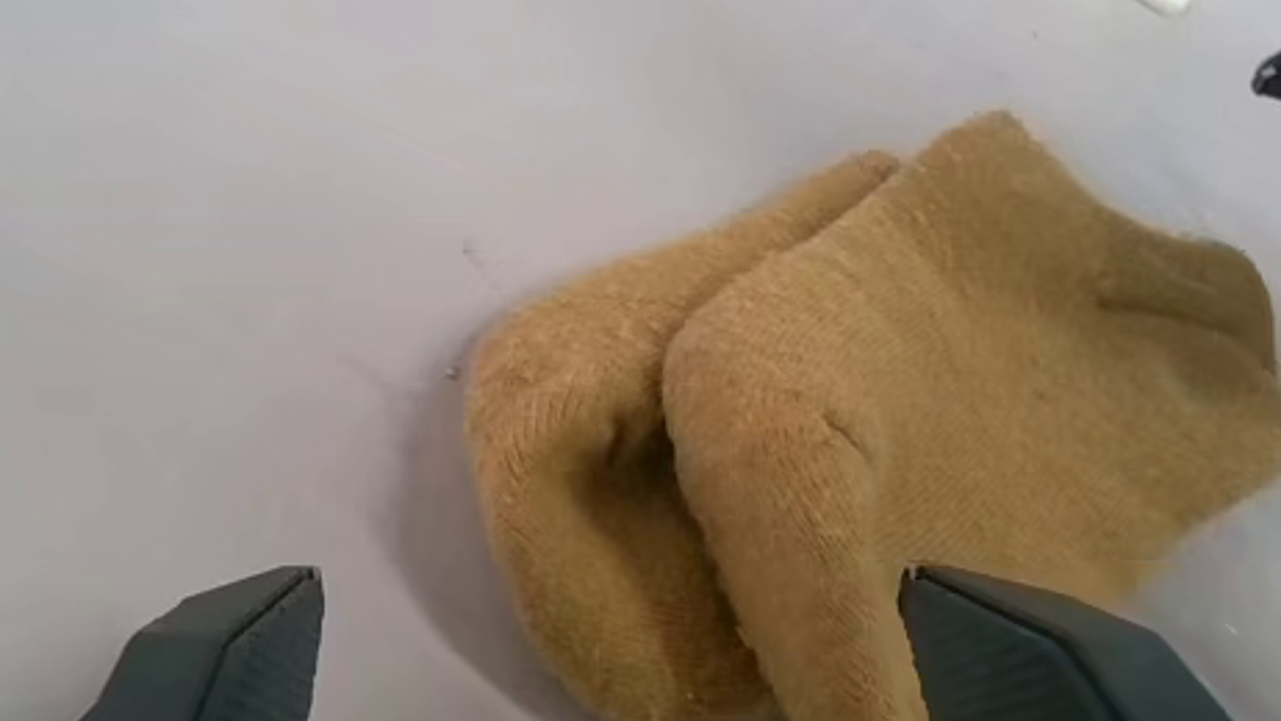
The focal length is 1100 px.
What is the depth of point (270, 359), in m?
0.14
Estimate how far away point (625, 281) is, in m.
0.17
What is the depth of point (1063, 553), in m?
0.17
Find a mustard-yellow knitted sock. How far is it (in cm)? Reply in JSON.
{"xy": [996, 378], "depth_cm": 18.6}
